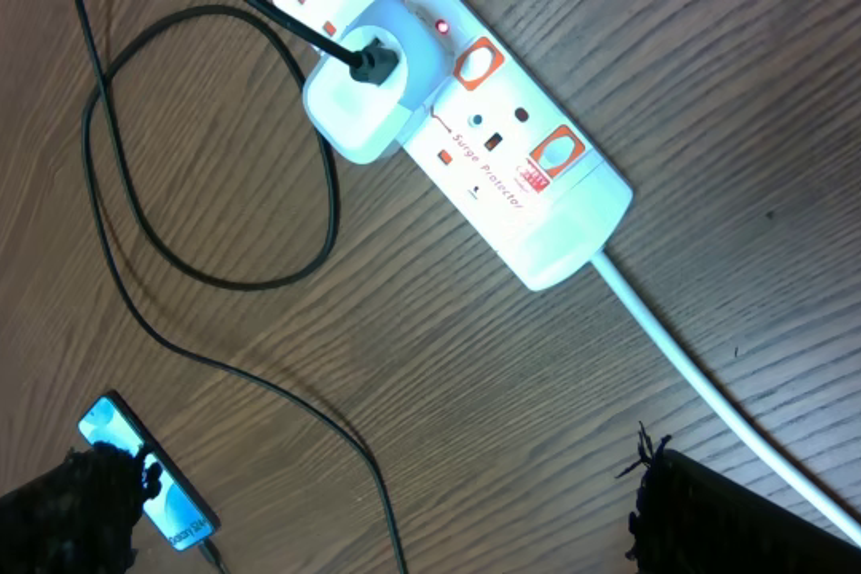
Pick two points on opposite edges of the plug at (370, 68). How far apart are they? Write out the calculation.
Physical size ≈ 1.7 cm
Edges: (362, 81), (386, 48)
Size in the image = √((386 − 362)² + (81 − 48)²) = 41 px
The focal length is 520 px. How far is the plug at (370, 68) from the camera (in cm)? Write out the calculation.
Distance from the camera = focal length × physical size / size in the image = 520 × 1.7 / 41 = 21.6 cm
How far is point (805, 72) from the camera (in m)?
0.210
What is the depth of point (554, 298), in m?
0.281
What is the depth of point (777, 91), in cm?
21.5
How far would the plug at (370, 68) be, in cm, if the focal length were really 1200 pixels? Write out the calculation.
Distance from the camera = focal length × physical size / size in the image = 1200 × 1.7 / 41 = 49.8 cm
